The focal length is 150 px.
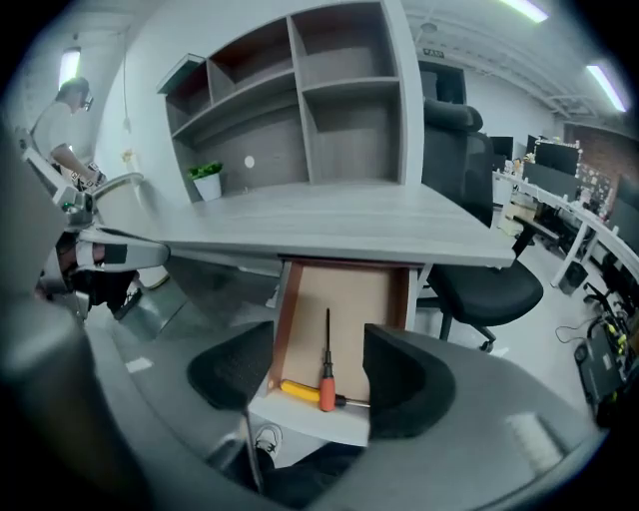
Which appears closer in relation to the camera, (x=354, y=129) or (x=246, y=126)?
(x=354, y=129)

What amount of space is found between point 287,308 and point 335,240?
15.5cm

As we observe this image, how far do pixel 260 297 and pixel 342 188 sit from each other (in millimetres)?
584

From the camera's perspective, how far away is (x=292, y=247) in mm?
150

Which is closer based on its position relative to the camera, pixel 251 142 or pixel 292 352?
pixel 292 352

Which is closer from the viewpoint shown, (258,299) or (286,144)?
(286,144)

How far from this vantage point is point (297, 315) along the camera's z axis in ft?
0.850

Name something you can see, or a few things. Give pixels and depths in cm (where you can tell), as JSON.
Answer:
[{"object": "grey wood-grain desk", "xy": [329, 226], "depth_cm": 17.7}, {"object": "long dark steel shaft", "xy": [325, 392]}, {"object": "yellow-handled screwdriver", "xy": [299, 390], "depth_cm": 20.3}]

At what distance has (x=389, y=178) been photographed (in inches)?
17.63

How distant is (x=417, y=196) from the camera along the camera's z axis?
0.260 metres

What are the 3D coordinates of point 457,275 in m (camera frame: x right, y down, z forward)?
(0.468, 0.086, 0.400)

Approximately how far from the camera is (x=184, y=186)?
1.861ft

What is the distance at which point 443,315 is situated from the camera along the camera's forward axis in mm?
597

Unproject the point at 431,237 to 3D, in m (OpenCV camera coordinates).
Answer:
(0.116, -0.014, 0.133)

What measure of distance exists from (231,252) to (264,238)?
0.384 feet

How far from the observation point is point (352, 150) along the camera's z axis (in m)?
0.443

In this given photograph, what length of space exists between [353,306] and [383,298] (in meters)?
0.052

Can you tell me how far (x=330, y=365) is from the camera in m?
0.204
